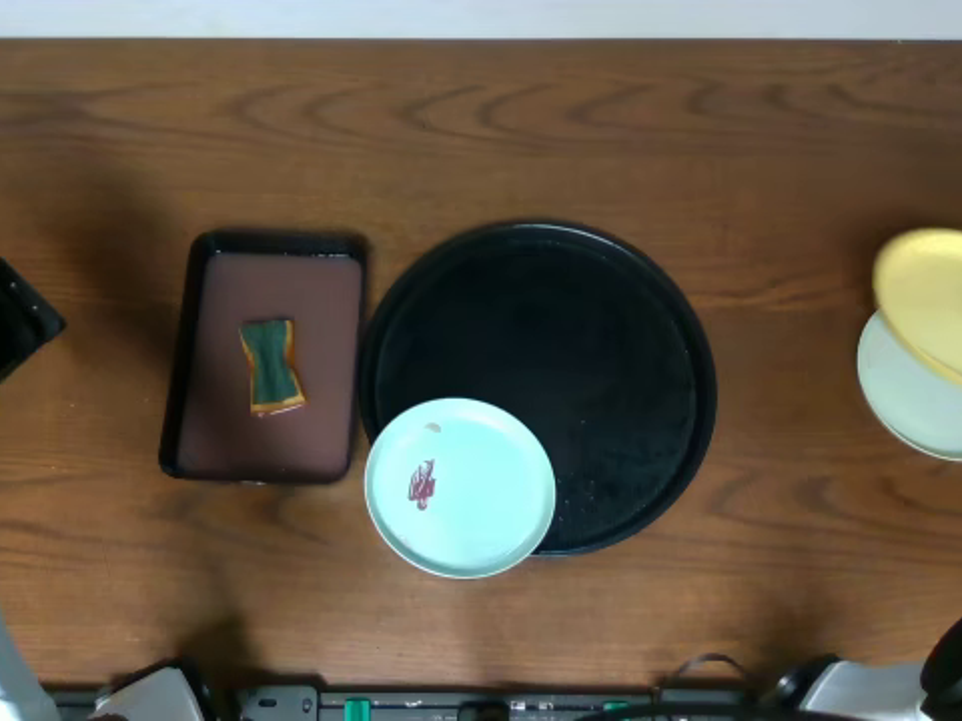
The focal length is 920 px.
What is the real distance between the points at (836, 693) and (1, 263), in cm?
66.2
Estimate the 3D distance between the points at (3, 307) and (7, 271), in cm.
3.7
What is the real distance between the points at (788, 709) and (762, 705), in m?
0.04
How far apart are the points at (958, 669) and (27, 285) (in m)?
0.61
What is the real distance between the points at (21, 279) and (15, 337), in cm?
4.4
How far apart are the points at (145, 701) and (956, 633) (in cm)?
49.8
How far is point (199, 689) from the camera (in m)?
0.70
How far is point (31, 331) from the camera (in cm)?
61.7
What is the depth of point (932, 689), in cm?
47.0
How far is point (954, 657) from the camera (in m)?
0.47
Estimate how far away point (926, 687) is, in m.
0.48
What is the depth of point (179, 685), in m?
0.68
